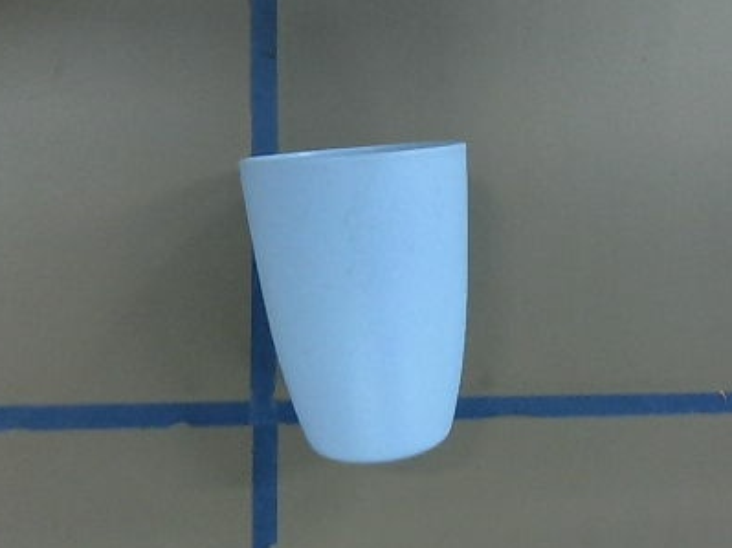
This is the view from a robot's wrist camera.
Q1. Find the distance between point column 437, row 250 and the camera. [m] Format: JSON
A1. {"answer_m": 0.27}

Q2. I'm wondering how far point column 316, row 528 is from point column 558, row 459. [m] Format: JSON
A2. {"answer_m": 0.11}

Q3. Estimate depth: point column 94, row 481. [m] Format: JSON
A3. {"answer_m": 0.33}

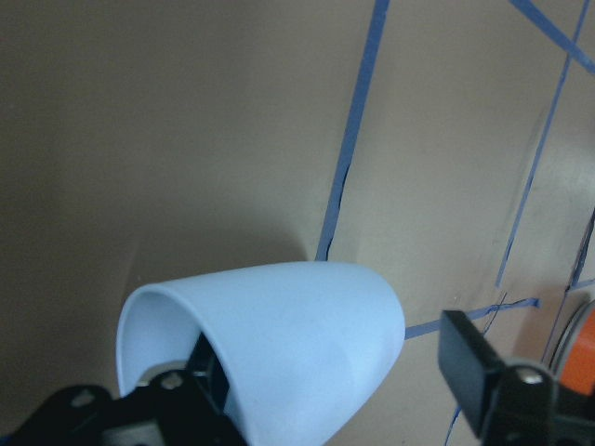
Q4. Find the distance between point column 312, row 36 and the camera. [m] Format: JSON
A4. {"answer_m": 0.19}

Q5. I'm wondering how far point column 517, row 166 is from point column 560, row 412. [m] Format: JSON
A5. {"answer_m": 0.31}

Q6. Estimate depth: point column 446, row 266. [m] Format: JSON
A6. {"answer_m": 0.33}

